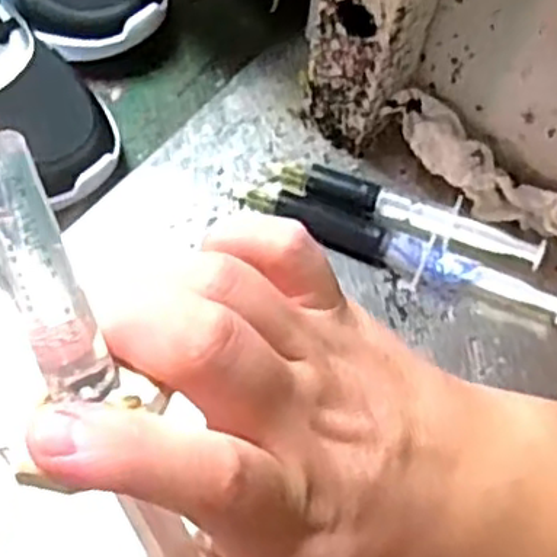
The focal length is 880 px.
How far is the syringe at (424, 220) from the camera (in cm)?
45.0
